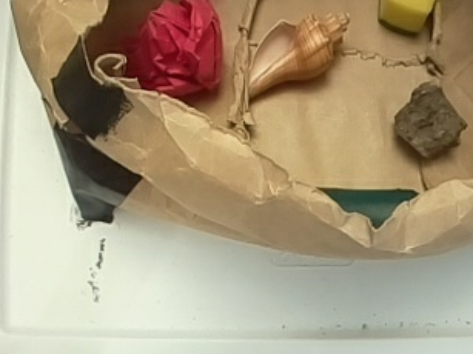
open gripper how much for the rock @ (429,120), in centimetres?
Looks like 3.5 cm.

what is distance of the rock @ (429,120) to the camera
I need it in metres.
The depth is 0.268 m.

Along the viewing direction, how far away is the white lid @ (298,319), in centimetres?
It's roughly 29.0 cm from the lens.

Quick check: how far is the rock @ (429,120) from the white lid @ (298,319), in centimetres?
roughly 13.0 cm

